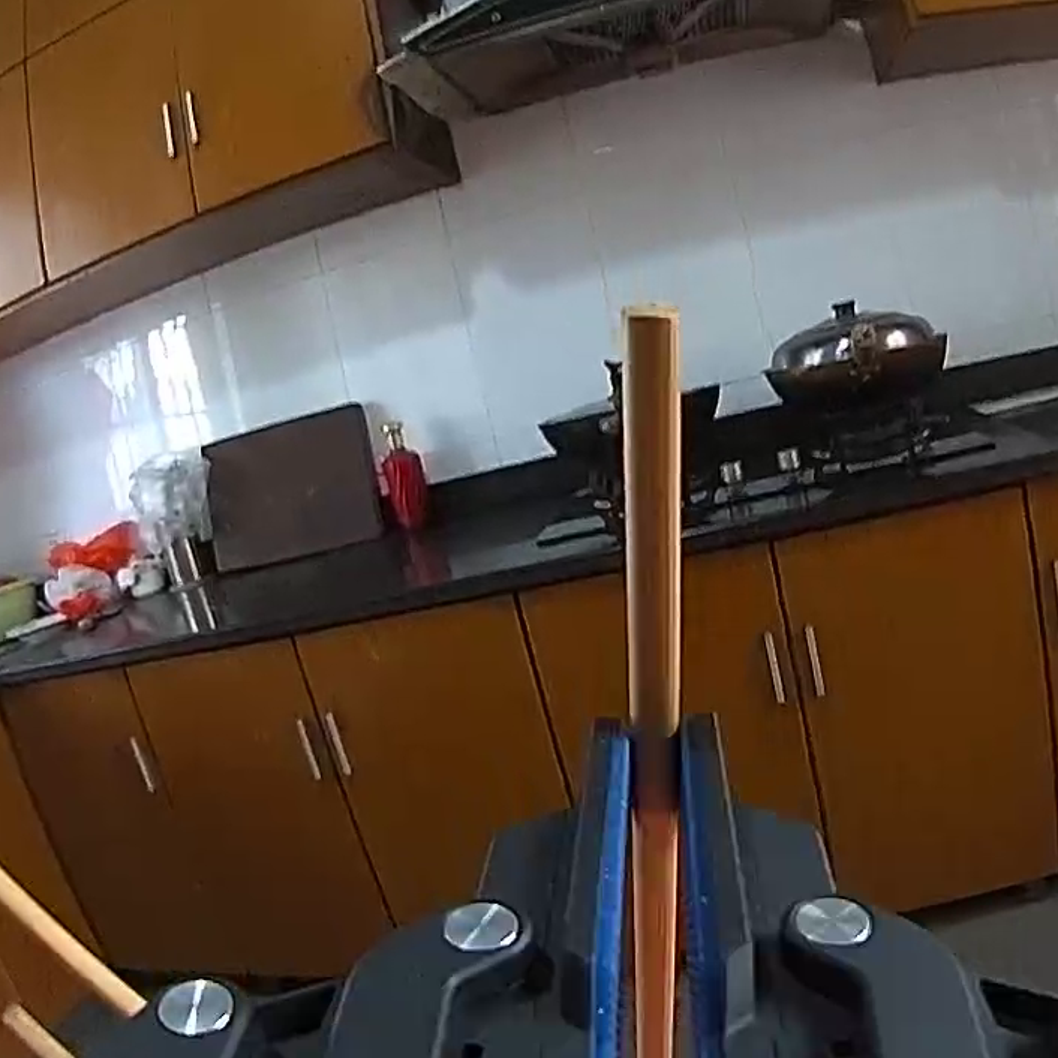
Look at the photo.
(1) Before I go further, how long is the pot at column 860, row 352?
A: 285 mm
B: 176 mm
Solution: A
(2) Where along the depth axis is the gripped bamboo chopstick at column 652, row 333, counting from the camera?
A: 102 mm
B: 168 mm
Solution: A
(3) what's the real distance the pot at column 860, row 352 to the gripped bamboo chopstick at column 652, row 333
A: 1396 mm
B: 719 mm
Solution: A
